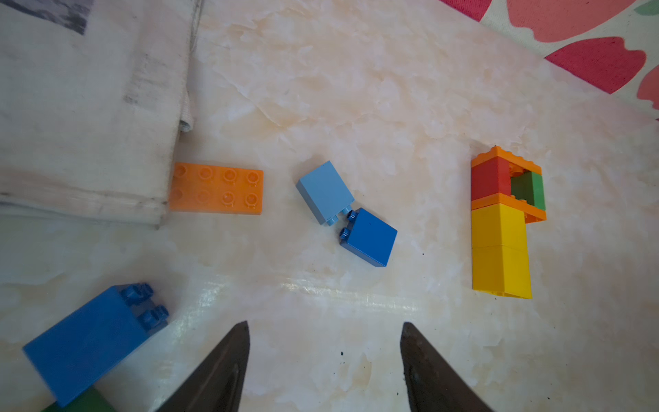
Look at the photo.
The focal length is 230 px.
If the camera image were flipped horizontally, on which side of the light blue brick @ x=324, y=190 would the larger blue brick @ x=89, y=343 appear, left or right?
right

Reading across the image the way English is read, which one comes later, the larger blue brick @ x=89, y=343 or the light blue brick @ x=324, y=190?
the light blue brick

